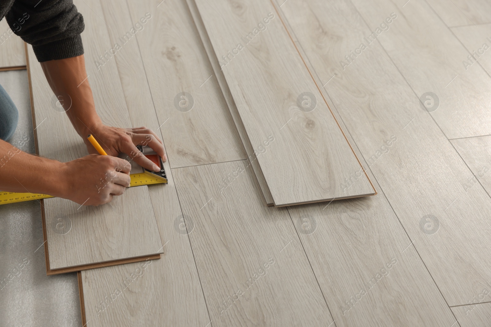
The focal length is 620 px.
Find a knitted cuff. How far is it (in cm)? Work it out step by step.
Location: (59, 49)
Endpoints: (35, 54), (82, 45)
Size in pixels = sqrt((82 - 35)^2 + (54 - 45)^2) = 48 px
True size: about 8.5 cm
Depth = focal length * true size / size in pixels = 620 * 8.5 / 48 = 109.8 cm
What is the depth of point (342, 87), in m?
1.440
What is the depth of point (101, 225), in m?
1.100
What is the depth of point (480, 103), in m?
1.447
